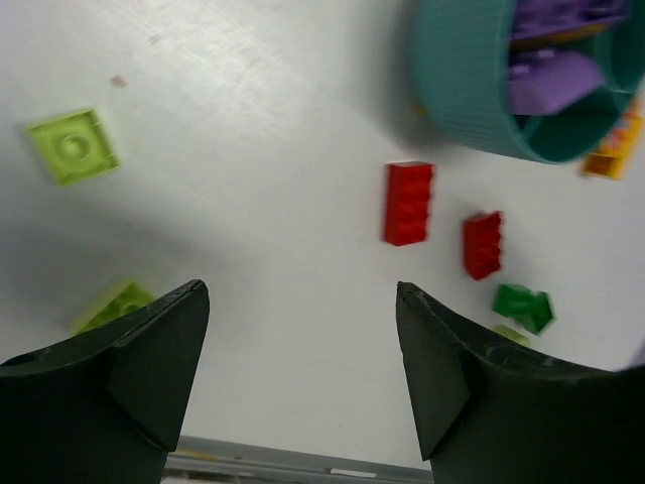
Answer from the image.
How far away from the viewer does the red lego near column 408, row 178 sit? ~11.7 inches
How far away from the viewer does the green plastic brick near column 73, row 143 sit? ~7.7 inches
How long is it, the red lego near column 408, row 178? ~2.6 inches
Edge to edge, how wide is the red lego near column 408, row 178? ~1.3 inches
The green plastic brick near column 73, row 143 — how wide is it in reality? ~1.2 inches
